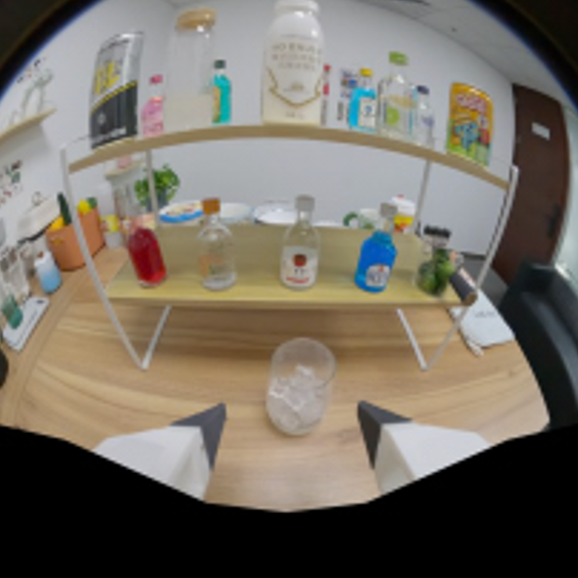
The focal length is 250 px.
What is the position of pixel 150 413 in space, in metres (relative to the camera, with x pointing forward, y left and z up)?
(0.286, 0.199, -0.180)

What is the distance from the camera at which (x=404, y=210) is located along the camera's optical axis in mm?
638

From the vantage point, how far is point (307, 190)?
1.953 meters

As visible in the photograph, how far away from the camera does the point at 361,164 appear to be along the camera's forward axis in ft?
5.962

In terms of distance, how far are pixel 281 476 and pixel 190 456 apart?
0.775ft

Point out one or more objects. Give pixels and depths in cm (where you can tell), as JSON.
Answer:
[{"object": "clear glass", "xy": [299, 387]}, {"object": "dark chair", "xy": [559, 330]}, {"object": "orange cap", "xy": [210, 207], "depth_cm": 22.0}, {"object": "red label", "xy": [299, 250], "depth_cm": 24.2}, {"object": "white rack leg", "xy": [121, 324]}, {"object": "blue bottle", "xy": [376, 261], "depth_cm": 25.2}]

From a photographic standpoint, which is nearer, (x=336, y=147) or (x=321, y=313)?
(x=321, y=313)

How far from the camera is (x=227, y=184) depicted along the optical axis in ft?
6.197

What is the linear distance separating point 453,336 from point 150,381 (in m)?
0.572

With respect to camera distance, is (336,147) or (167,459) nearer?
(167,459)

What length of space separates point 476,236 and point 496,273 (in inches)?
21.14

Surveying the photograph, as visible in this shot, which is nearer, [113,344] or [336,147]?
[113,344]

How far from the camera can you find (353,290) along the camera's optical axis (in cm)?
27.9

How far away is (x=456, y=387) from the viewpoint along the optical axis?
336mm

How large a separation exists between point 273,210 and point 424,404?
60.1cm

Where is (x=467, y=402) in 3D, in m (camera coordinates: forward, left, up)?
(0.310, -0.306, -0.193)

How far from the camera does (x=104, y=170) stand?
98.3 centimetres

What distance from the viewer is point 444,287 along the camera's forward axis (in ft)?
0.867
